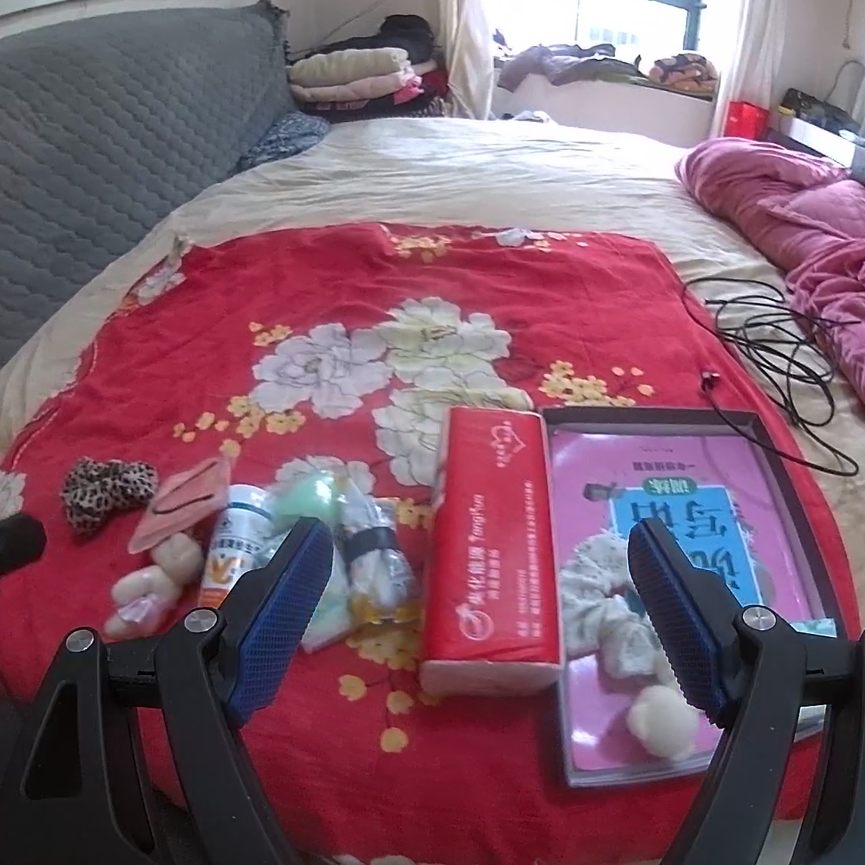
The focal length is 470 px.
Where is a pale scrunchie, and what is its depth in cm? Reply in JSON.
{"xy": [604, 608], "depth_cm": 27.6}
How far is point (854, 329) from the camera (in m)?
0.50
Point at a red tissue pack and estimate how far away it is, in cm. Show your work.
Pixel: (494, 548)
Endpoints: (431, 550), (555, 558)
Apparent size = sqrt((555 - 431)^2 + (558 - 550)^2) = 124 px
True size ≈ 7.0 cm
Distance = focal length * true size / apparent size = 470 * 7.0 / 124 = 26.5 cm
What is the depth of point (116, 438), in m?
0.39
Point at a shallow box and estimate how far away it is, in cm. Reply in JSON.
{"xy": [775, 468], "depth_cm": 37.2}
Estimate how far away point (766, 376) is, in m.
0.50
